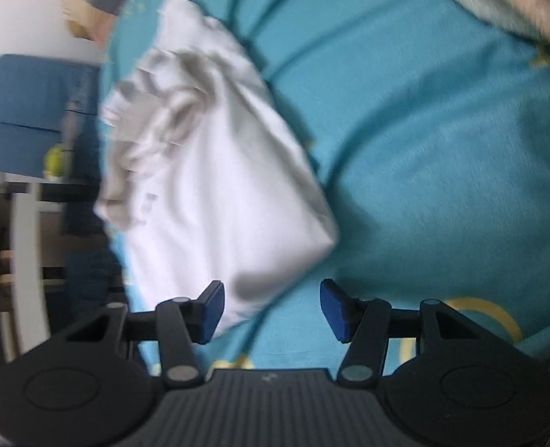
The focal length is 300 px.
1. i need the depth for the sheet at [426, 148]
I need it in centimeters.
It's about 12.7 cm away.
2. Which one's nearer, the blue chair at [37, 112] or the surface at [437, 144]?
the surface at [437, 144]
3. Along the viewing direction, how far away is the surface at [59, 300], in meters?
I'd estimate 1.031 m.
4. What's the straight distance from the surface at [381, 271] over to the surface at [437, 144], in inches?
I'd say 2.7 in.
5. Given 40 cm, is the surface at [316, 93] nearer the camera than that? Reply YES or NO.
YES.
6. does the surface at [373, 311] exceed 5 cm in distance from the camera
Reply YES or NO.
YES.
